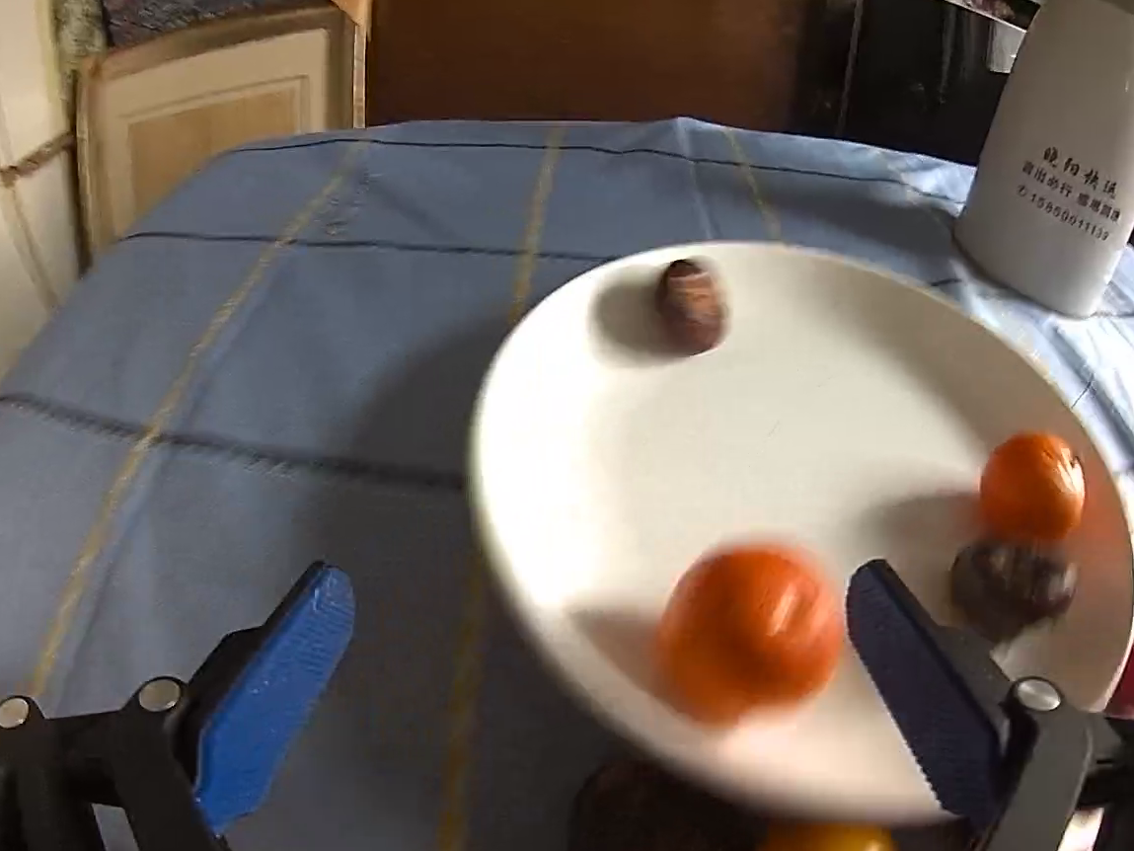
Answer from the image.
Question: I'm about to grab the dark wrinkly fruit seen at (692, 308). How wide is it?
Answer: approximately 27mm

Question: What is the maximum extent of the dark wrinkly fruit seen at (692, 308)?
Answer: approximately 41mm

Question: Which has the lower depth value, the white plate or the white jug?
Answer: the white plate

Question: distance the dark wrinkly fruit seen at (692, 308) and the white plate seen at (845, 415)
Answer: approximately 80mm

